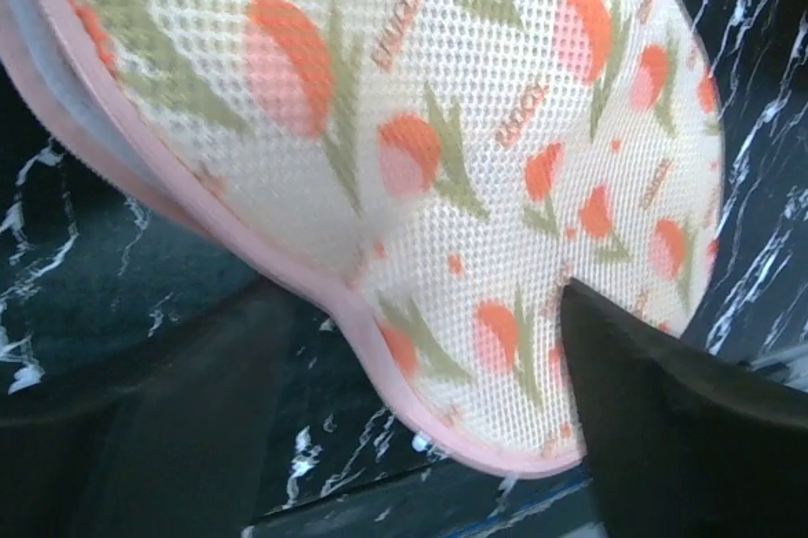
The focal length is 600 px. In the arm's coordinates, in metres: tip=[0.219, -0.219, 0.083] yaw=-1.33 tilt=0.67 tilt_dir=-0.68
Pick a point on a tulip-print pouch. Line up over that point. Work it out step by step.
Tulip-print pouch: at (376, 66)
Where the gripper would land: (389, 256)
Offset right in the picture ≈ 0.000 m
Offset up in the picture ≈ 0.050 m
Picture right, in the arm's axes = (cos(yaw), sin(yaw)) = (cos(-1.33), sin(-1.33)) = (0.238, -0.971)
Picture up, in the arm's axes = (-sin(yaw), cos(yaw)) = (0.971, 0.238)
Move = offset right × picture right + offset up × picture up = 0.000 × (0.238, -0.971) + 0.050 × (0.971, 0.238) = (0.049, 0.012) m
Target = tip + move = (0.219, -0.219) + (0.049, 0.012) = (0.268, -0.207) m
Distance to move = √(0.049² + 0.012²) = 0.050 m
Lined up to begin with (within 0.02 m)? 0.050 ≥ 0.02, so no
